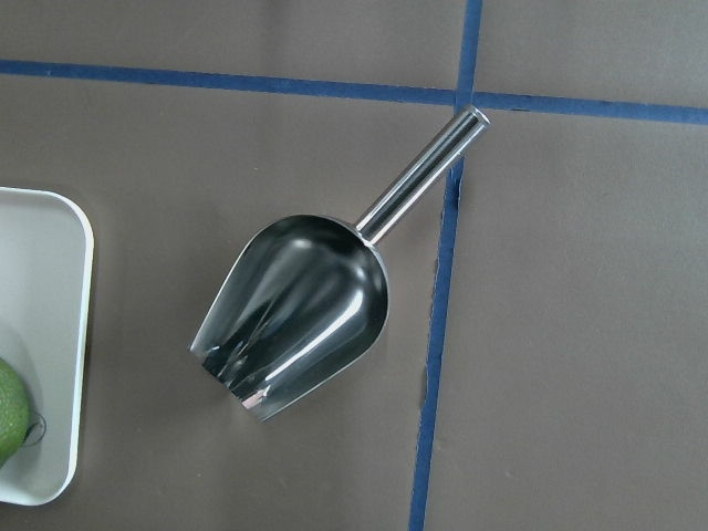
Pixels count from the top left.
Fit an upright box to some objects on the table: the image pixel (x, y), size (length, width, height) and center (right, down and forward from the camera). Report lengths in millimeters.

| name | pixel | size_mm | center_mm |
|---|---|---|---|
| metal scoop | [308, 295] | [226, 94, 56] | [-7, -1, 318] |

